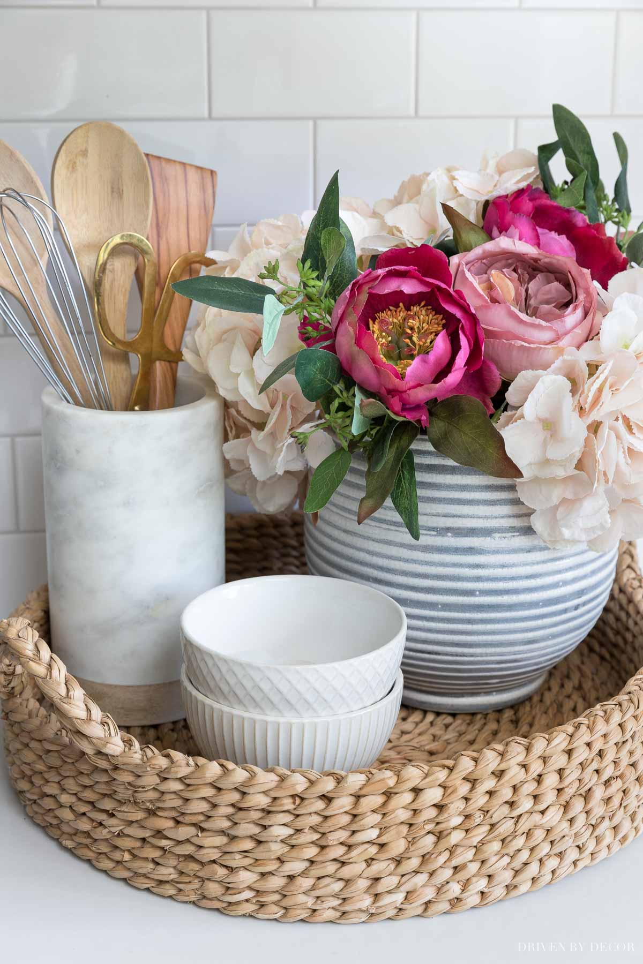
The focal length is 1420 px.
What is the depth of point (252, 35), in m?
0.918
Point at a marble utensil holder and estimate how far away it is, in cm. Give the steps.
Pixel: (132, 542)
Opposite edges: (120, 721), (138, 412)
Size in pixels = √((138 - 120)² + (721 - 412)²) = 310 px
True size ≈ 17.1 cm
Depth = focal length × true size / size in pixels = 1420 × 17.1 / 310 = 78.3 cm
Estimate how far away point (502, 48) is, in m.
0.951
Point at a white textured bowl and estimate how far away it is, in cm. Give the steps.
Pixel: (293, 645)
Opposite edges: (181, 643), (403, 647)
Size in pixels = √((403 - 181)² + (647 - 643)²) = 222 px
True size ≈ 12.0 cm
Depth = focal length × true size / size in pixels = 1420 × 12.0 / 222 = 76.8 cm
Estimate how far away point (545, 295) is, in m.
0.727
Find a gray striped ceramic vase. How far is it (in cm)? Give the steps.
Pixel: (465, 583)
Opposite edges: (335, 494), (566, 653)
Size in pixels = √((566 - 335)² + (653 - 494)²) = 280 px
True size ≈ 15.1 cm
Depth = focal length × true size / size in pixels = 1420 × 15.1 / 280 = 76.6 cm
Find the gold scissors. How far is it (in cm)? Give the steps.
Pixel: (149, 316)
Opposite edges: (142, 235), (142, 411)
Size in pixels = 411 - 235 = 176 px
True size ≈ 10.0 cm
Depth = focal length × true size / size in pixels = 1420 × 10.0 / 176 = 80.7 cm
